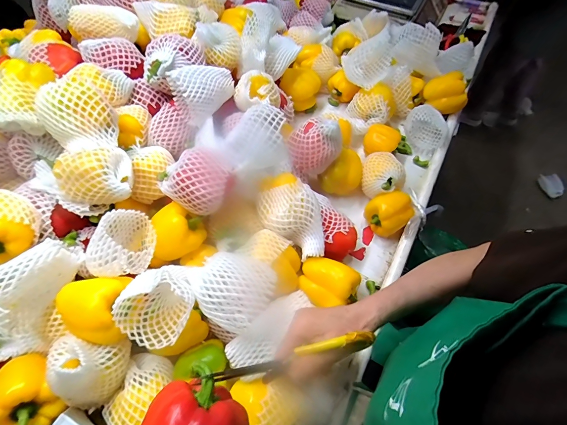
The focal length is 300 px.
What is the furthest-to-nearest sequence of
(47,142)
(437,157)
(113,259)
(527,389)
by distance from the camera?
1. (437,157)
2. (47,142)
3. (113,259)
4. (527,389)

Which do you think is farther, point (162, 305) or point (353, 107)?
point (353, 107)

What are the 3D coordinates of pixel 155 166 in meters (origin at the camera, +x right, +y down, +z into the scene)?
(-0.218, -0.078, 0.509)

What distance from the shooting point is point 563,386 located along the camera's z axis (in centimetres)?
16.9

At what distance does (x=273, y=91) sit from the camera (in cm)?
54.5

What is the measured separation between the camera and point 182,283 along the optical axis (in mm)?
399

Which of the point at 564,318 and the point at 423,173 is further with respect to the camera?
the point at 423,173

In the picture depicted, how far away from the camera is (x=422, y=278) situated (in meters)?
0.357

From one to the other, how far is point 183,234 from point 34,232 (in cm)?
20.5

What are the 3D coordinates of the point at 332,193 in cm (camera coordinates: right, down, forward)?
(10.4, -3.9, 63.5)

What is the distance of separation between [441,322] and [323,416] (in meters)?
0.237

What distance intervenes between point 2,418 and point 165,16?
0.715m

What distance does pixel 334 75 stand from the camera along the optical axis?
76.7 centimetres

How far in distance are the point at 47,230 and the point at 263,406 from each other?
405mm

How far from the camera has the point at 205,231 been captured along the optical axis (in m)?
0.501

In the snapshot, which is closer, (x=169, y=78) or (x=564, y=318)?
(x=564, y=318)

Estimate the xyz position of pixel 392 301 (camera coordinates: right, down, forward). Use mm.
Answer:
(122, 100, 335)

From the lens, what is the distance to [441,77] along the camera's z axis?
71.5cm

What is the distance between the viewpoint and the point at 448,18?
3.695ft

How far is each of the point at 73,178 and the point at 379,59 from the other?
681mm

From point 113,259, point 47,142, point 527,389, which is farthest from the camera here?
point 47,142

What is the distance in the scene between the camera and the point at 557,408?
6.45 inches

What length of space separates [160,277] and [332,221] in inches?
11.30
